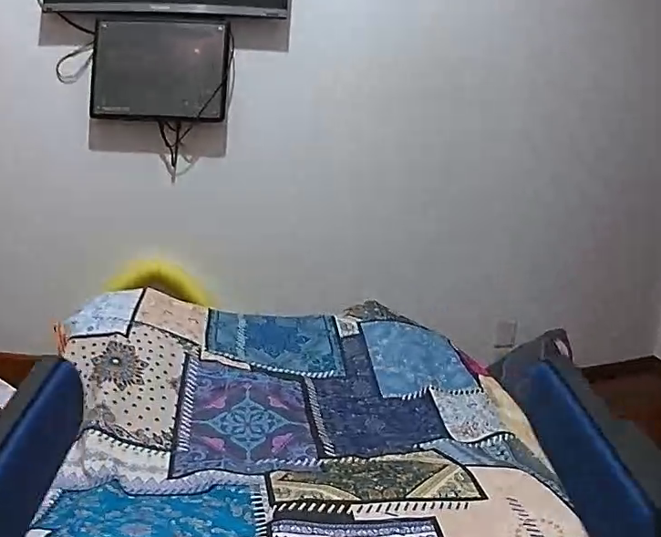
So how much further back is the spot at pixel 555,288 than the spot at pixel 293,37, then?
About 0.43 m.
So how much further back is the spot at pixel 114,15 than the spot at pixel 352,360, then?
About 0.37 m.
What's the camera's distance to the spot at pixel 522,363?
About 1.81 m.
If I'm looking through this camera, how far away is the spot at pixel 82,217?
About 1.59 m.
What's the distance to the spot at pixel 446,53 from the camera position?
About 1.70 m.
